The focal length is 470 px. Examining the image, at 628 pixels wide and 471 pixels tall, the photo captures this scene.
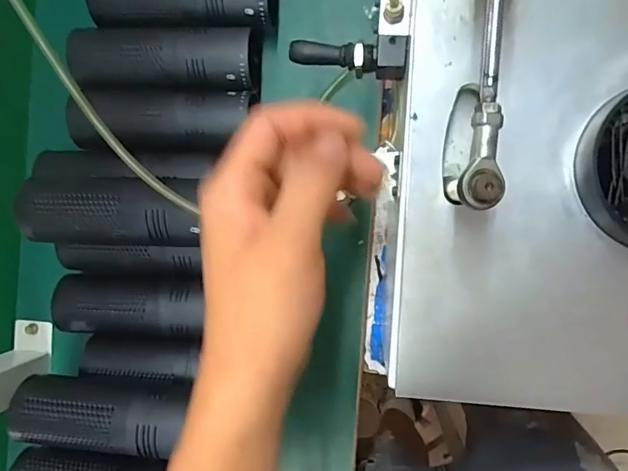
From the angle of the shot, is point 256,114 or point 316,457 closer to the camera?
point 256,114

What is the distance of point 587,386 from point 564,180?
0.124m

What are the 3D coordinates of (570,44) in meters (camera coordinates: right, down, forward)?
(0.157, -0.117, 0.287)

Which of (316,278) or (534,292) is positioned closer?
(316,278)

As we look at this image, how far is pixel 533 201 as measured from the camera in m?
0.287

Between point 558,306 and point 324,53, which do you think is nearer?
point 558,306

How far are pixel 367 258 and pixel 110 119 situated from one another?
0.256 meters

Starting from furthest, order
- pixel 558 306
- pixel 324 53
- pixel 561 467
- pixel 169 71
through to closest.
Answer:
1. pixel 561 467
2. pixel 169 71
3. pixel 324 53
4. pixel 558 306

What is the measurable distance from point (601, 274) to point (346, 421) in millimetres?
263

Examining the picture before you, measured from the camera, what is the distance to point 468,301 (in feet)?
0.945

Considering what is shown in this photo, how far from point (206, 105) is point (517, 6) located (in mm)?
247

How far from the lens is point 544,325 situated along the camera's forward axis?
28.3cm

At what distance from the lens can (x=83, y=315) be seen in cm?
42.2

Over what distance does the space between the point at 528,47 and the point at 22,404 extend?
0.462 metres

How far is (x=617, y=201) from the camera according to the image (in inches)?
10.69

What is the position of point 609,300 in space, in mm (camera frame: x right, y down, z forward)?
(178, 39, 282)

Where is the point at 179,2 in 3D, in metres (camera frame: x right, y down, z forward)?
(-0.119, -0.206, 0.413)

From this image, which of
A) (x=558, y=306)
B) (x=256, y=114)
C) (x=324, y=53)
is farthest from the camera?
(x=324, y=53)

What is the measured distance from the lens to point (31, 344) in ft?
1.528

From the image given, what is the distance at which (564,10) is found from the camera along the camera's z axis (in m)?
0.285

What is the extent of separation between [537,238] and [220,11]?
0.315m

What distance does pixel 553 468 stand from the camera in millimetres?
452

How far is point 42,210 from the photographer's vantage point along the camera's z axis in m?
0.351
